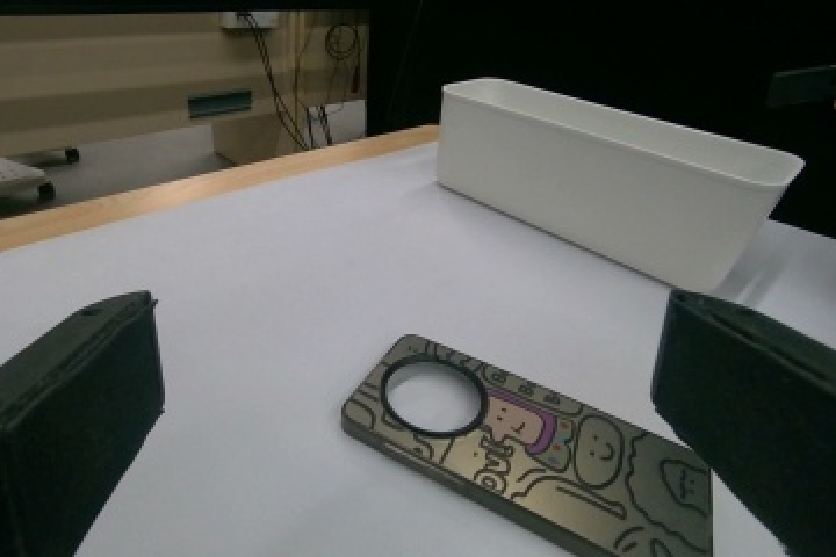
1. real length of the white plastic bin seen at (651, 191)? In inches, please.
That's around 10.1 inches.
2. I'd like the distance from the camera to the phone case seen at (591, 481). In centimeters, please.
Around 22.1 centimeters.
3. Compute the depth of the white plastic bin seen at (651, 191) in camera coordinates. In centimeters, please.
I'd estimate 36.1 centimeters.
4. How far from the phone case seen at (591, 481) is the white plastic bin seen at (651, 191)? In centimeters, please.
I'd say 23.4 centimeters.
